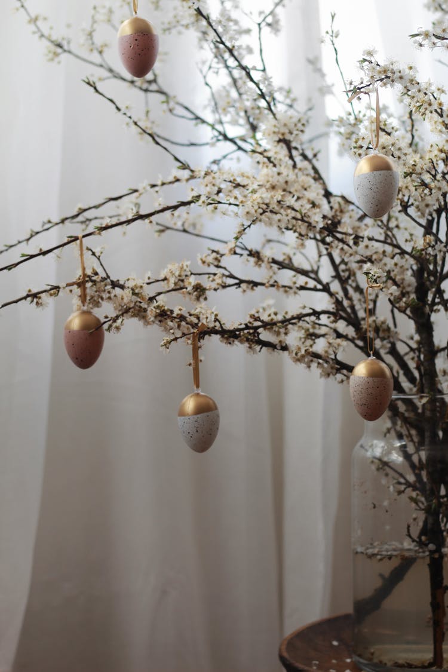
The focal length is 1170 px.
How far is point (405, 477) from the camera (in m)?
1.369
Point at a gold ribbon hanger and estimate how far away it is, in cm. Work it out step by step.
Location: (368, 317)
Edges: (370, 355), (371, 282)
Apparent span = √((371 − 370)² + (355 − 282)²) = 73 px
Real span ≈ 7.0 cm
Depth = focal length × real span ÷ apparent span = 1170 × 7.0 ÷ 73 = 112.2 cm
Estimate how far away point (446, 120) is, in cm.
120.8
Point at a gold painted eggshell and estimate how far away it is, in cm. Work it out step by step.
Location: (376, 184)
Edges: (376, 153), (376, 217)
Apparent span = 217 − 153 = 64 px
Real span ≈ 6.0 cm
Depth = focal length × real span ÷ apparent span = 1170 × 6.0 ÷ 64 = 109.7 cm
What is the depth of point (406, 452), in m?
1.375
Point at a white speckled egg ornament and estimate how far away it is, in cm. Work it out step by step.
Location: (198, 410)
Edges: (199, 327), (200, 452)
Apparent span = √((200 − 199)² + (452 − 327)²) = 125 px
Real span ≈ 12.4 cm
Depth = focal length × real span ÷ apparent span = 1170 × 12.4 ÷ 125 = 116.1 cm
